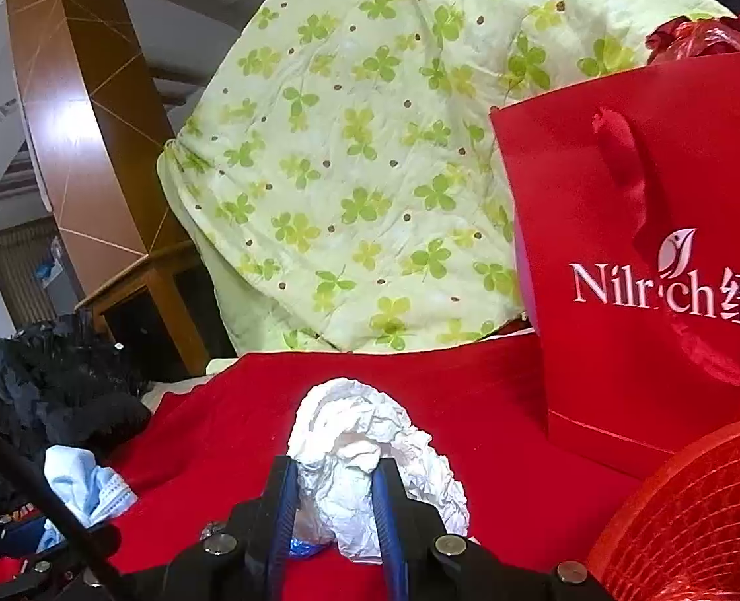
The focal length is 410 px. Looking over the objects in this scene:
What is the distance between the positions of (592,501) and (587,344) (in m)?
0.143

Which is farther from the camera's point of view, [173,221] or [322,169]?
[173,221]

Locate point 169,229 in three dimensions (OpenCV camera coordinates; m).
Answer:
(-0.615, -0.239, 1.139)

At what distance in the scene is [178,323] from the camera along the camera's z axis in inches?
42.89

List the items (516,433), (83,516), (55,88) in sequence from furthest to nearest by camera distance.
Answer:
(55,88) > (516,433) > (83,516)

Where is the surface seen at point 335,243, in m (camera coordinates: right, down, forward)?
(-0.089, -0.150, 1.048)

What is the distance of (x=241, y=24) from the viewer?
9.138 feet

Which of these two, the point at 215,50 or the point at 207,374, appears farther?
the point at 215,50

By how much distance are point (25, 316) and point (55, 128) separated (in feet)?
11.260

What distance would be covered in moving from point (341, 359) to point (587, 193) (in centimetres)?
61.7

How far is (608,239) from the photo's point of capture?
0.267 m

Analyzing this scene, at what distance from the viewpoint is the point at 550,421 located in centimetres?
37.6

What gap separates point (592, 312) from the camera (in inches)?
11.96

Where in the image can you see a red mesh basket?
[720, 528]

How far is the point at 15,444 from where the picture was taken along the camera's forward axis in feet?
1.889

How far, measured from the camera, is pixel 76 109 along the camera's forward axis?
93.4cm

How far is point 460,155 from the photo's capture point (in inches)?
36.20

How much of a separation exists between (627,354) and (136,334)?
127.8 cm
